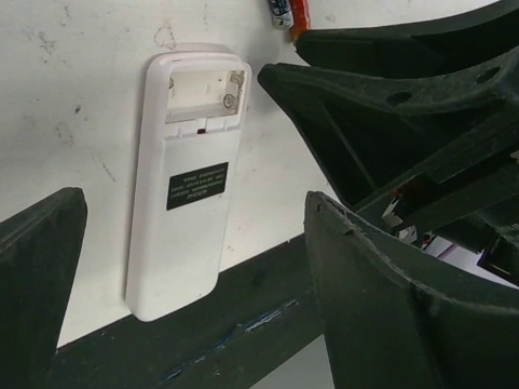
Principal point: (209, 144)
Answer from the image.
Operator: With the camera at the origin and axes x right, y forward, z up, what are the coordinates of the black label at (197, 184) in centimetres?
Robot: [-0.6, 22.1, -1.9]
